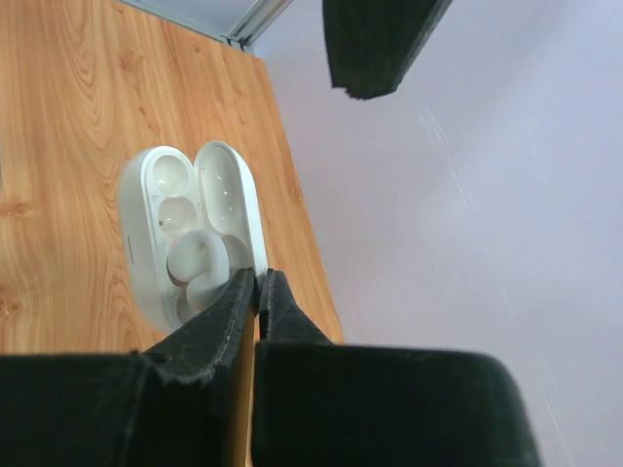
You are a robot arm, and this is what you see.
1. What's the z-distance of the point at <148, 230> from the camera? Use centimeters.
13.1 cm
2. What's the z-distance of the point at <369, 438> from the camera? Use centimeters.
3.0 cm
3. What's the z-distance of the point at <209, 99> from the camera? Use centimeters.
61.0 cm
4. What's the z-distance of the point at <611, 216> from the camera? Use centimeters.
43.3 cm
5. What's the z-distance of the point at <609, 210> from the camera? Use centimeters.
43.4 cm
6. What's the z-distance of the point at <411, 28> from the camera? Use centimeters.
8.0 cm
